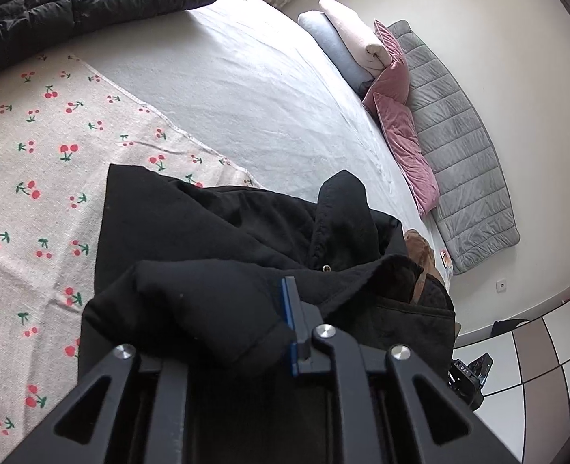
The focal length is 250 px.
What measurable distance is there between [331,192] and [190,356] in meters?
0.232

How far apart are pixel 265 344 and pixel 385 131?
50.30 inches

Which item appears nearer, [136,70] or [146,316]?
[146,316]

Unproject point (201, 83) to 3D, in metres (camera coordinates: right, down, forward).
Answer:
(-0.094, -0.174, 0.243)

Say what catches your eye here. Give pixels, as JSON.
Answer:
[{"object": "black hooded sweatshirt", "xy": [238, 226]}, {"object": "black puffer jacket", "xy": [60, 11]}, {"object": "cherry-print cloth", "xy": [19, 194]}]

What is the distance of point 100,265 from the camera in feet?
0.324

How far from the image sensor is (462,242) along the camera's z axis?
1.329 meters

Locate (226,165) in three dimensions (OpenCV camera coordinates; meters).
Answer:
(-0.055, -0.062, 0.224)

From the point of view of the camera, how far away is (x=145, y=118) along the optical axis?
0.171m

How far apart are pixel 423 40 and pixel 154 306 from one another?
2.073 metres

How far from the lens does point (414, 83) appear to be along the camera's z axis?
4.156 ft

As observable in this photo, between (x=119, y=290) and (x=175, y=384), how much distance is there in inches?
1.65

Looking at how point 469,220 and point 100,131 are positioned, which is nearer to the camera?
point 100,131

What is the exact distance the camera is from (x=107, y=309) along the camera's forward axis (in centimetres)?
7.5

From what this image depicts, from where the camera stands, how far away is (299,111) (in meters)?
0.419

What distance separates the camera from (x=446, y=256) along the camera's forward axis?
1.345 metres

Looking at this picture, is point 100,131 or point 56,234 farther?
point 100,131

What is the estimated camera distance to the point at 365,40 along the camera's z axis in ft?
2.921
